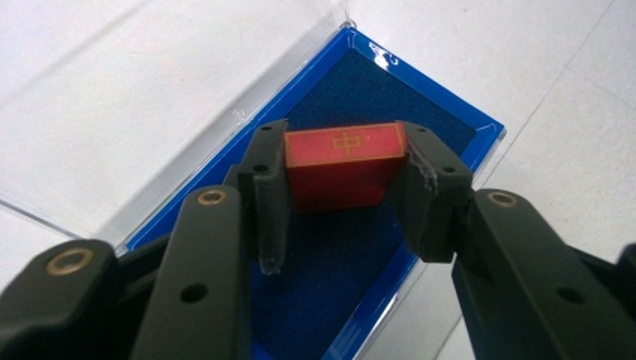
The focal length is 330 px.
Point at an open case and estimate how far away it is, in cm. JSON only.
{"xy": [441, 113], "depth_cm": 13.7}
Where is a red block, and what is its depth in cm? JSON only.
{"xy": [341, 164], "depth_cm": 8.1}
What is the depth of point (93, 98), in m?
0.147
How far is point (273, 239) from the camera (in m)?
0.081
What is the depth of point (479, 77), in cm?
16.2
